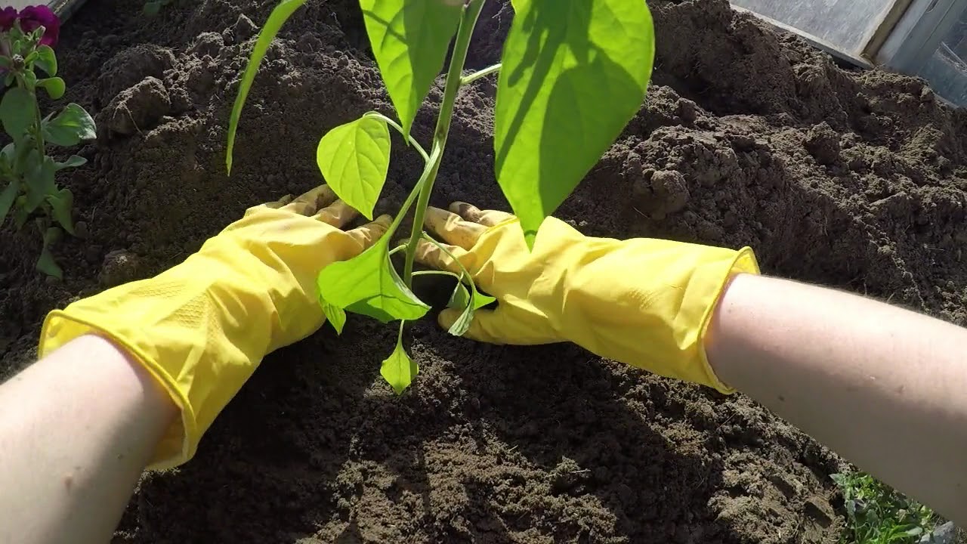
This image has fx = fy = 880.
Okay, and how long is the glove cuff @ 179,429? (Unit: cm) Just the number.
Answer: 13.5
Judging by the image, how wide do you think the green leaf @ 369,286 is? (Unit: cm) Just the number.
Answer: 4.8
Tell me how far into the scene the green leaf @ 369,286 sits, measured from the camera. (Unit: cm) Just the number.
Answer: 52.5
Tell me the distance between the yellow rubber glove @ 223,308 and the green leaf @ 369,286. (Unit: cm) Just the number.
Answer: 16.6
